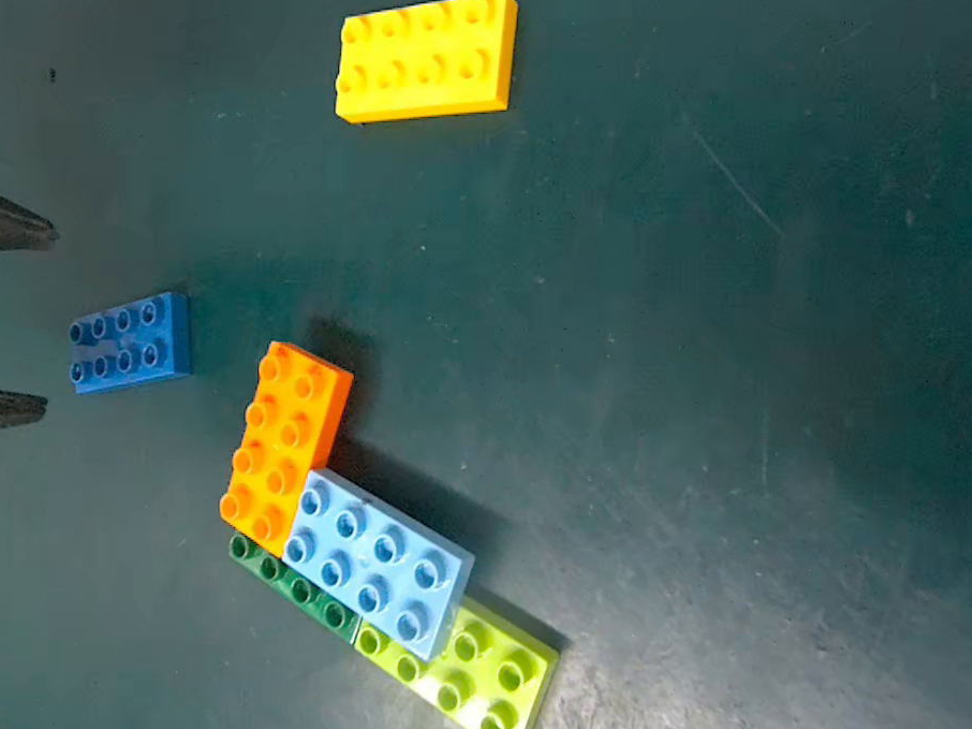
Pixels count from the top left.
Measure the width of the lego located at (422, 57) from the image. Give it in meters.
0.036 m, roughly.
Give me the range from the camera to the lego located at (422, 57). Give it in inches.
It's 9.6 in away.
